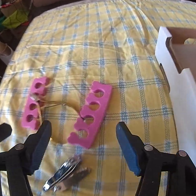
In terms of depth, which comes first from the camera: the surface at (95, 140) or the white cardboard box at pixel (185, 84)?
white cardboard box at pixel (185, 84)
Who's farther from the camera here, the surface at (67, 184) or the surface at (2, 8)?
surface at (2, 8)
Tell me how much more distant the surface at (5, 42) is than the surface at (174, 65). I need it in mm. Number only.
790
How much farther from the viewer is the surface at (131, 18) than the surface at (109, 96), in mm? Number only.
76
distance from the white cardboard box at pixel (185, 84) to the surface at (2, 8), in mm? Number only.
1383
